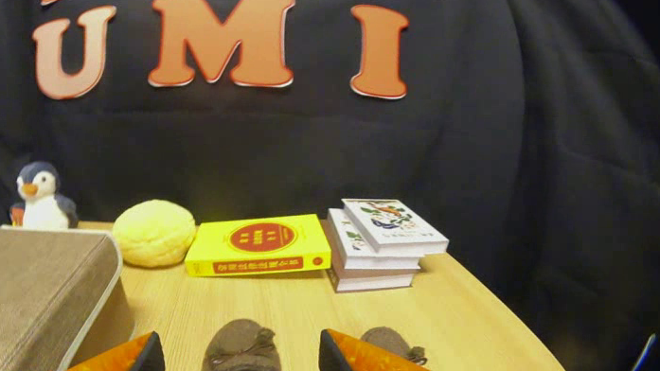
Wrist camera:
**Question:** If you measured straight from the round yellow cushion located at (x=153, y=232) to the yellow book located at (x=258, y=243) with a ruler, what would you get? Answer in inches. Digits only.
**Answer:** 7.6

**Question:** Estimate depth: the small toy penguin located at (x=44, y=199). Answer in inches. Digits only.
**Answer:** 16.6

**Question:** What's the distance from my viewpoint to the point at (x=75, y=300)? Answer in inches. Digits only.
**Answer:** 7.5

**Question:** Is the desk located at (x=195, y=311) located more distant from the camera compared to the storage box located at (x=11, y=303)? Yes or no?
**Answer:** yes

**Question:** Estimate the distance between the camera and the round yellow cushion located at (x=153, y=232). Answer in inches. Digits only.
**Answer:** 18.5

**Question:** distance from camera to the point at (x=104, y=163)? Answer in inches. Digits only.
**Answer:** 26.4

**Question:** The yellow book located at (x=258, y=243) is it farther from camera than the point at (x=115, y=173)? Yes or no?
**Answer:** no

**Question:** Please compare the point at (x=461, y=58) and the point at (x=287, y=17) and say which is nearer to the camera.
**Answer:** point at (x=287, y=17)

